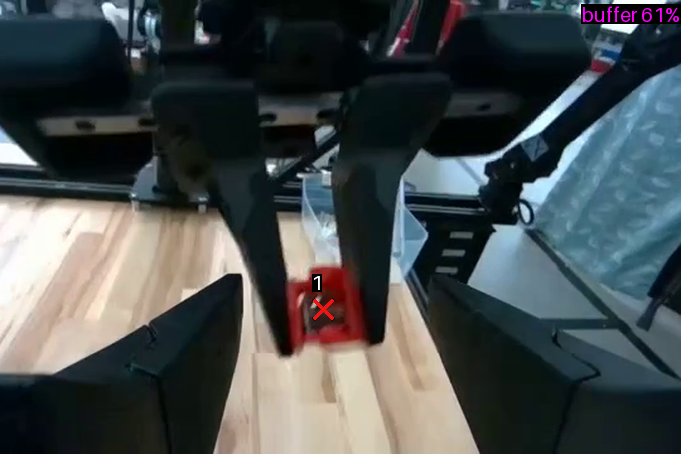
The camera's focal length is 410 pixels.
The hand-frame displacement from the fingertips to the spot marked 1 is 0.004 meters to the left, 0.005 meters down and 0.005 meters forward.
